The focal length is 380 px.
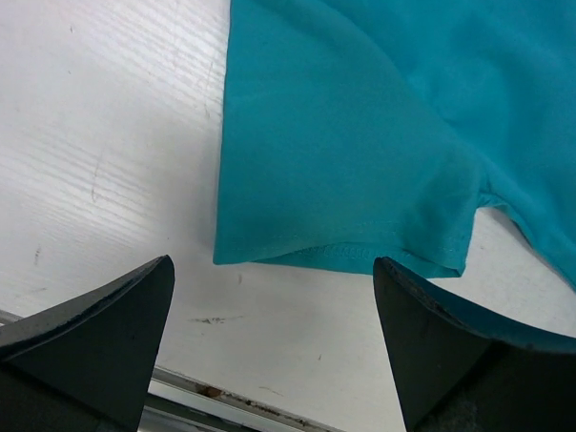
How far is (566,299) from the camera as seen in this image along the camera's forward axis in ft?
0.834

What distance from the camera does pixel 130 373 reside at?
0.106 meters

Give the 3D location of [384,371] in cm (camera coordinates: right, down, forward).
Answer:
(6.2, 10.0, 23.9)

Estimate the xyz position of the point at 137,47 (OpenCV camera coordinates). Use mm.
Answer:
(-70, -79, 174)

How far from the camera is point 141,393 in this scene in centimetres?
11.4

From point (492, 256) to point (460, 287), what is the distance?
2.8cm

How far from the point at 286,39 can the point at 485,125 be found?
0.391ft

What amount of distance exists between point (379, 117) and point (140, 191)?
0.128m

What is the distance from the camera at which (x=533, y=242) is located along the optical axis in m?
0.228

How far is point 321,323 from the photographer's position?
0.733ft

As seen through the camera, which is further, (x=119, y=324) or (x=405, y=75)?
(x=405, y=75)

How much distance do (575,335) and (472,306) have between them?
0.242 meters

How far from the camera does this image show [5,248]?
0.600ft

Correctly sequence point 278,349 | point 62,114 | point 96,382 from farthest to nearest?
point 278,349, point 62,114, point 96,382

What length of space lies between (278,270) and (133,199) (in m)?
0.086

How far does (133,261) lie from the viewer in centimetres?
19.6

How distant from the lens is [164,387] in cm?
21.3

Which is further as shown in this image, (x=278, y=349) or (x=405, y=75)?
(x=278, y=349)

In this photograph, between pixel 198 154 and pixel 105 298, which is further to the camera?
pixel 198 154

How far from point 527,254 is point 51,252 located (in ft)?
0.917

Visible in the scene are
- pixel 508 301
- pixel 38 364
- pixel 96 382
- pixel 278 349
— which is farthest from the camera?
pixel 508 301

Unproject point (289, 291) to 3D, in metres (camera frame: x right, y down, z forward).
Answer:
(0.001, 0.043, 0.215)

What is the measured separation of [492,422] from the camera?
0.065 metres
